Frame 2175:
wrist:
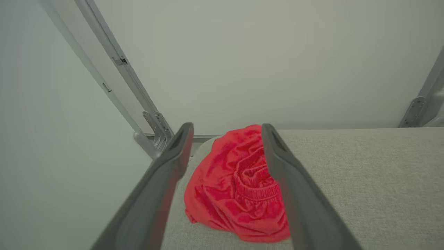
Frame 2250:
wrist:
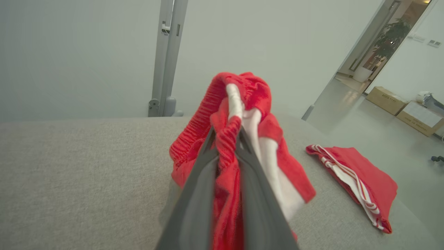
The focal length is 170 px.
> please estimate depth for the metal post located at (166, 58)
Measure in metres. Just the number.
0.561
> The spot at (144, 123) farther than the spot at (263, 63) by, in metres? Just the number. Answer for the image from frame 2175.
0.226
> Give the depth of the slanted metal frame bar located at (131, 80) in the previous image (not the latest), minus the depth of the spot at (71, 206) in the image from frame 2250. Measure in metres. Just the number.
0.491
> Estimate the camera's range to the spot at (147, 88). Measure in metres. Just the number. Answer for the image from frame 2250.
0.584
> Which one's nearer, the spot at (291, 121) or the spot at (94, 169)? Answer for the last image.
spot at (94, 169)
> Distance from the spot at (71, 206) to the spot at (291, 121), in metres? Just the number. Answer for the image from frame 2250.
0.572
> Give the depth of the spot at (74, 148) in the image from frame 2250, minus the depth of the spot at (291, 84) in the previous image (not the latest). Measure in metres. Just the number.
-0.318
